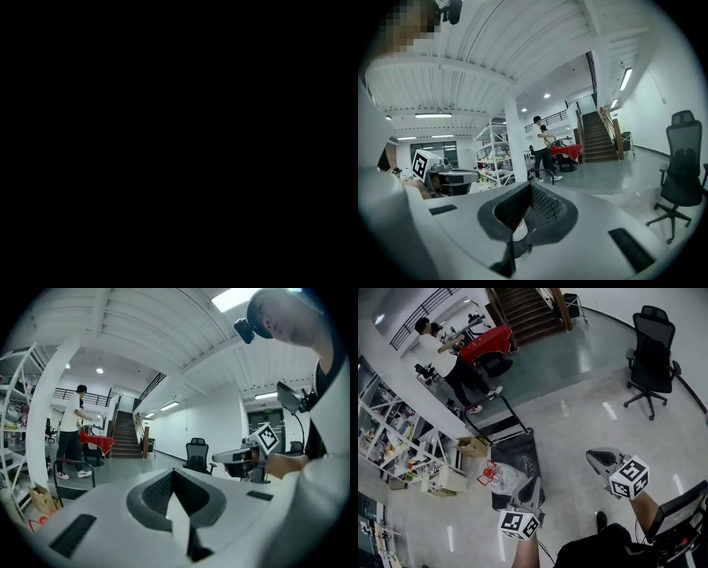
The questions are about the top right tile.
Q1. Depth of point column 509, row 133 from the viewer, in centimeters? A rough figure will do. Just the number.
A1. 200

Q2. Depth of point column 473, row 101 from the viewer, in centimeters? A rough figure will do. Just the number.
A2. 211

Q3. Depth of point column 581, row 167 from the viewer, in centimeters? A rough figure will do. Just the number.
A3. 227

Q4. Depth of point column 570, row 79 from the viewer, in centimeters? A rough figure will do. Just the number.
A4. 505

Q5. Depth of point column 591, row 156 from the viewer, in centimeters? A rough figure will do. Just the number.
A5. 263

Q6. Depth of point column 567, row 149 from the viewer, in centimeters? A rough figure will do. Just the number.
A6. 206

